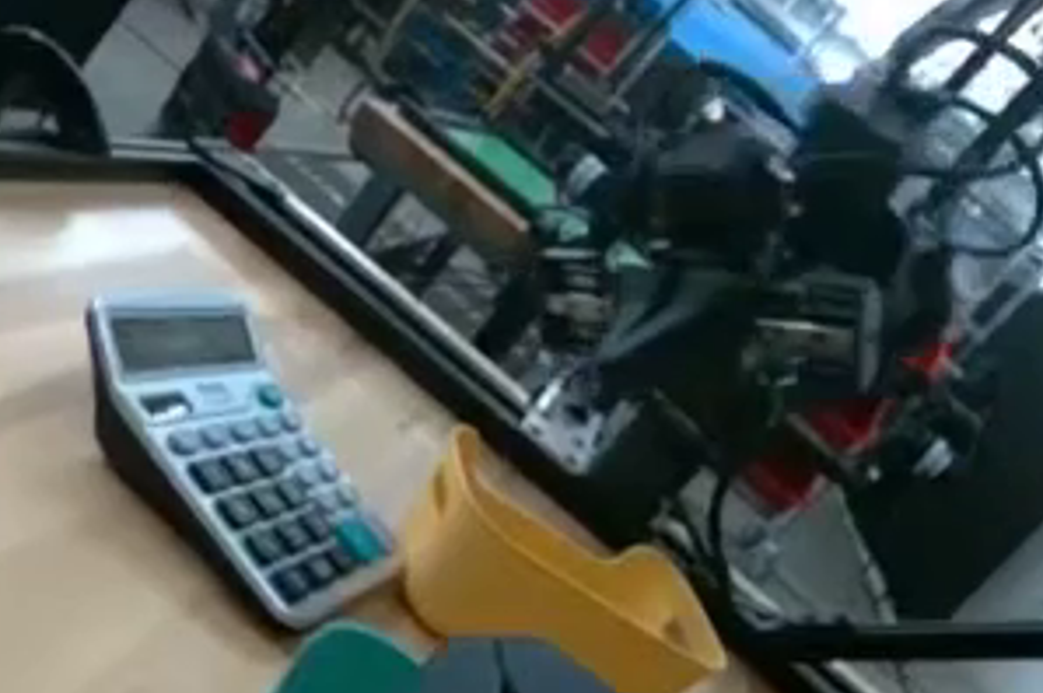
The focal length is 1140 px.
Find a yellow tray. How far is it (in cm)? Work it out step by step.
Pixel: (505, 582)
Endpoints: (415, 504), (690, 684)
Size in pixels = √((690 − 415)² + (684 − 504)²) = 329 px
Physical size ≈ 15.2 cm
Depth = focal length × physical size / size in pixels = 1140 × 15.2 / 329 = 52.7 cm
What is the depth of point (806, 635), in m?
0.75
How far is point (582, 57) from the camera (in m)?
4.08
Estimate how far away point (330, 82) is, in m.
4.32
